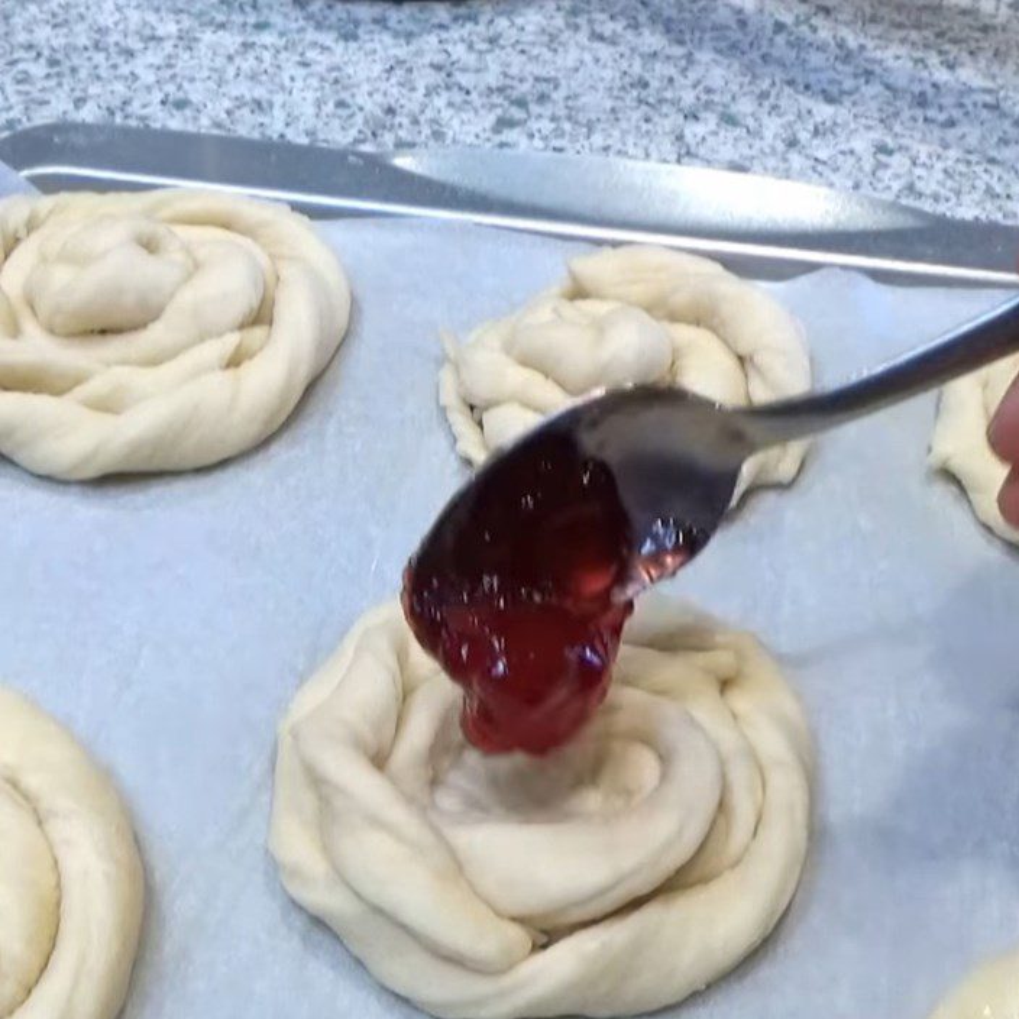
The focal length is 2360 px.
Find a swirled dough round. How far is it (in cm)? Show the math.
Pixel: (549, 831)
Endpoints: (271, 835), (805, 814)
Size in the image = √((805 - 271)² + (835 - 814)²) = 534 px
True size ≈ 9.7 cm
Depth = focal length × true size / size in the image = 2360 × 9.7 / 534 = 42.9 cm
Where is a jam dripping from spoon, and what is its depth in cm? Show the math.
Pixel: (527, 597)
Endpoints: (504, 750), (547, 440)
Size in the image = √((547 - 504)² + (750 - 440)²) = 313 px
True size ≈ 5.5 cm
Depth = focal length × true size / size in the image = 2360 × 5.5 / 313 = 41.5 cm
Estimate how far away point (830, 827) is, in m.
0.456
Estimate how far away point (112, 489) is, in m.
0.508
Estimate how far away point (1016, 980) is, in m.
0.421
